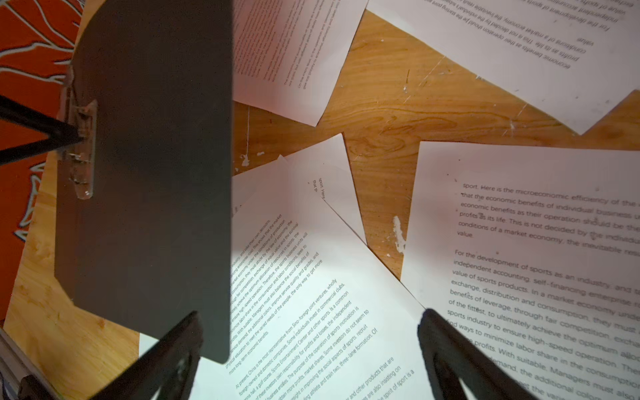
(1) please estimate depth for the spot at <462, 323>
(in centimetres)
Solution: around 15.1 cm
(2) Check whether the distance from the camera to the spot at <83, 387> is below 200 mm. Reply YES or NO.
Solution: NO
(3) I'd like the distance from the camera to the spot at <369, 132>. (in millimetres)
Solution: around 198 mm
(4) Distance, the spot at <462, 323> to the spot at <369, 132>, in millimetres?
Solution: around 150 mm
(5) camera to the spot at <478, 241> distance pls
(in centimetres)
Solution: around 15.4 cm
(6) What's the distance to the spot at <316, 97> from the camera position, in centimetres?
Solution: around 22.5 cm
